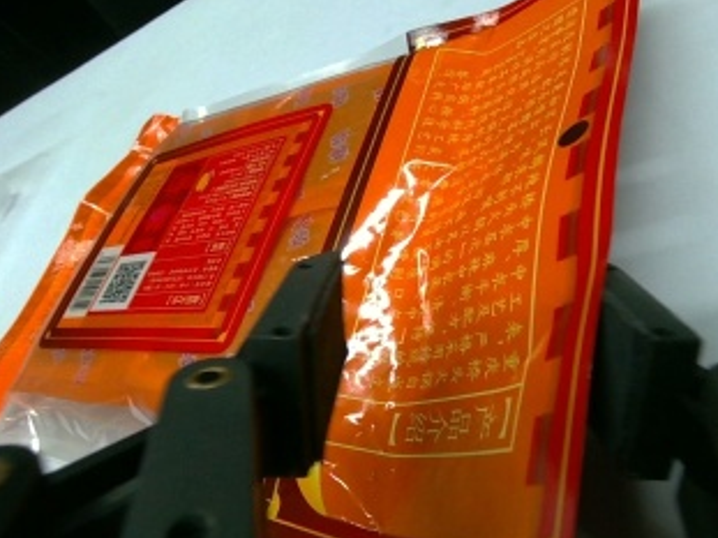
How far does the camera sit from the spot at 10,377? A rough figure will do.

8 inches

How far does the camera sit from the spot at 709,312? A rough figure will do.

4 inches

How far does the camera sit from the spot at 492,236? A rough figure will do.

5 inches

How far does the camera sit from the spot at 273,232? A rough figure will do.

7 inches

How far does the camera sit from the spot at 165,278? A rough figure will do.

7 inches

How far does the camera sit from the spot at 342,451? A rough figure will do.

4 inches

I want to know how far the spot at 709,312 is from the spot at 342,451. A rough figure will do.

3 inches

